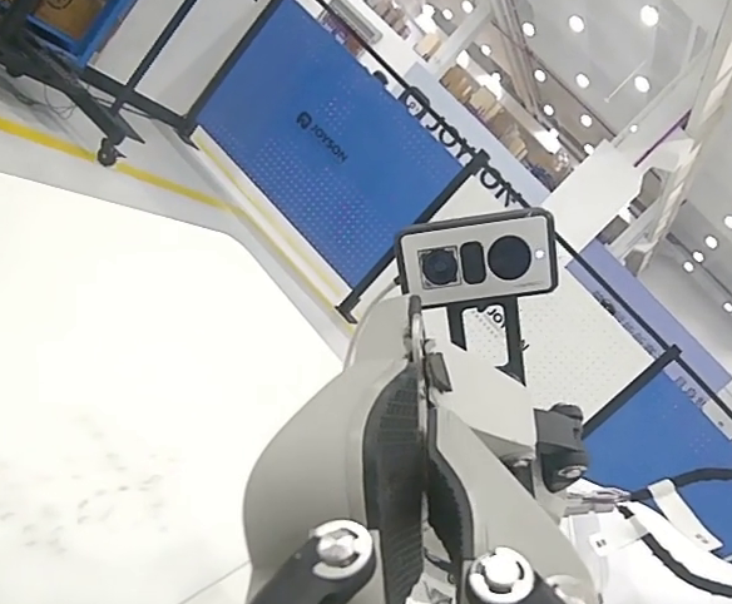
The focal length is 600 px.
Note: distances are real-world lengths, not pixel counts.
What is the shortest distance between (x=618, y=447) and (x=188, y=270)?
9.657 feet

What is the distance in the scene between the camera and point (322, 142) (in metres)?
3.659

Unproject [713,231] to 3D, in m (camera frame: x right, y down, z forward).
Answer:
(3.948, -0.845, 6.672)

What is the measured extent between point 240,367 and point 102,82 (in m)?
3.096

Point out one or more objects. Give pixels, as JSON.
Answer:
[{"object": "key", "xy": [413, 335]}]

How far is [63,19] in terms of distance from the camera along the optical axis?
3035 millimetres

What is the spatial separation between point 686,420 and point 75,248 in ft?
10.168

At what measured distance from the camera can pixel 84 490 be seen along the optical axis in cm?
33.7

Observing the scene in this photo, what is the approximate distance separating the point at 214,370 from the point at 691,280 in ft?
24.144

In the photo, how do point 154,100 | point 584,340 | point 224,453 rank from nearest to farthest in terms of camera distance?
1. point 224,453
2. point 584,340
3. point 154,100

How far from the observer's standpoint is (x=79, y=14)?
3076 millimetres

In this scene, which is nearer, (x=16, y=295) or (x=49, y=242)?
(x=16, y=295)

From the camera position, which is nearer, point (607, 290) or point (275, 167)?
point (607, 290)

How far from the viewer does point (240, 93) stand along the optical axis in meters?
3.852

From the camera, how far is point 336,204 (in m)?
3.625

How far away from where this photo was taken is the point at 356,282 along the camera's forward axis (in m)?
3.573

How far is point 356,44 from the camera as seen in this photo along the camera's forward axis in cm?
364.7

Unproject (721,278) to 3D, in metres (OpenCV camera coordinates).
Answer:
(4.082, -0.316, 6.651)
